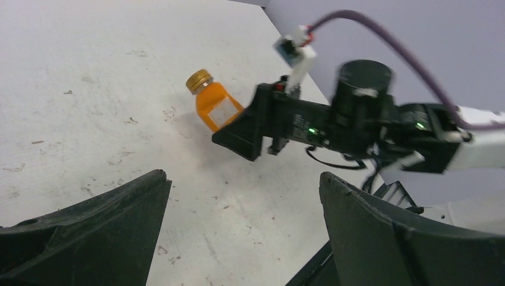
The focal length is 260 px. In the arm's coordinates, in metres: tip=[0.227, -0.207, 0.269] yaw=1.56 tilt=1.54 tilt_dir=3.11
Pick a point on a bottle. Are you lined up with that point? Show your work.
Bottle: at (218, 107)
Spot straight below the gripper: (138, 261)
Offset right in the picture ≈ 0.034 m
Offset up in the picture ≈ 0.193 m
Picture right, in the arm's axes = (cos(yaw), sin(yaw)) = (cos(1.56), sin(1.56)) = (0.011, 1.000)
Picture up, in the arm's axes = (-sin(yaw), cos(yaw)) = (-1.000, 0.011)
Move = offset right × picture right + offset up × picture up = 0.034 × (0.011, 1.000) + 0.193 × (-1.000, 0.011) = (-0.193, 0.036) m
New position = tip + move = (0.227, -0.207) + (-0.193, 0.036) = (0.034, -0.171) m
Length of the move = √((-0.193)² + 0.036²) = 0.196 m
Lined up (within 0.02 m)? 0.196 ≥ 0.02, so no
